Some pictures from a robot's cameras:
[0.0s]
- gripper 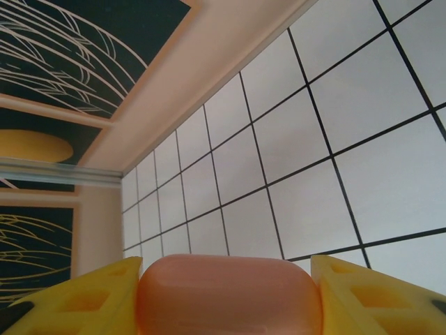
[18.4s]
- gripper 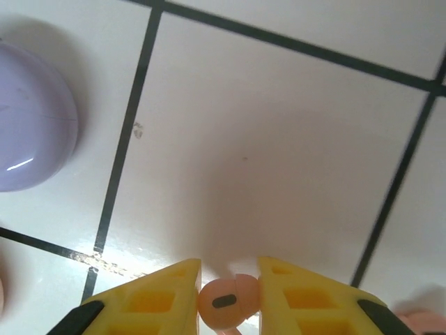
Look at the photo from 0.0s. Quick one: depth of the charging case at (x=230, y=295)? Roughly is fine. About 75 millimetres.
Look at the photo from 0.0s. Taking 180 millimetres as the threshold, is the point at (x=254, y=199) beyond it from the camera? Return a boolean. True
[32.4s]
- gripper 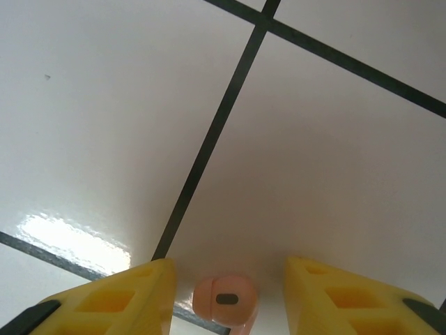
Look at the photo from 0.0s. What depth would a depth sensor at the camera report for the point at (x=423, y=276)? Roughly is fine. Somewhere near 234 millimetres.
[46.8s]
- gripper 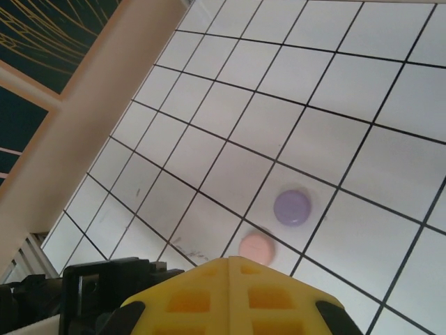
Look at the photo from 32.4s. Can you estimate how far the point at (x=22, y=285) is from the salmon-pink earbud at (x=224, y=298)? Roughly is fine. Best guess: 73 millimetres.
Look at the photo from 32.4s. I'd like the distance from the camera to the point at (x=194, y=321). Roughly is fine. Roughly 98 millimetres.
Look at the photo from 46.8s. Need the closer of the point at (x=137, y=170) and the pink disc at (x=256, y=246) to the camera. It's the pink disc at (x=256, y=246).
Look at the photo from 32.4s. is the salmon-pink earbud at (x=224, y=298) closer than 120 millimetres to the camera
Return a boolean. True
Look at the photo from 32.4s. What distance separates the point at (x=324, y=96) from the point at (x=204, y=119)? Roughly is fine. It comes to 39 millimetres.
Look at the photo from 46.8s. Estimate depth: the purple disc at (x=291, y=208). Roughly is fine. Depth: 365 millimetres.
